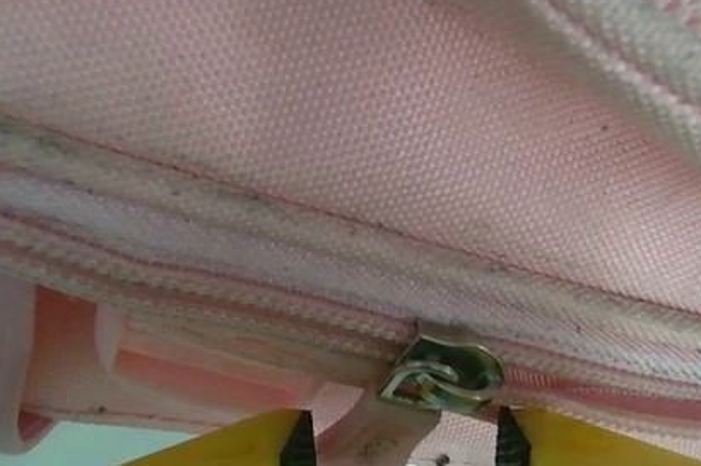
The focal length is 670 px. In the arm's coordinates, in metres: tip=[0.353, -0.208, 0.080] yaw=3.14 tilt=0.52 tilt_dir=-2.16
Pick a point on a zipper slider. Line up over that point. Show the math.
Zipper slider: at (447, 372)
Going straight down, the gripper lands at: (407, 443)
Offset right in the picture ≈ -0.001 m
Offset up in the picture ≈ 0.015 m
Picture right, in the arm's axes = (cos(yaw), sin(yaw)) = (cos(3.14), sin(3.14)) = (-1.000, 0.002)
Picture up, in the arm's axes = (-sin(yaw), cos(yaw)) = (-0.002, -1.000)
Move = offset right × picture right + offset up × picture up = -0.001 × (-1.000, 0.002) + 0.015 × (-0.002, -1.000) = (0.001, -0.015) m
Target = tip + move = (0.353, -0.208) + (0.001, -0.015) = (0.354, -0.223) m
Length of the move = √(0.001² + (-0.015)²) = 0.015 m
Lined up before moving (within 0.02 m)? 0.015 < 0.02, so yes
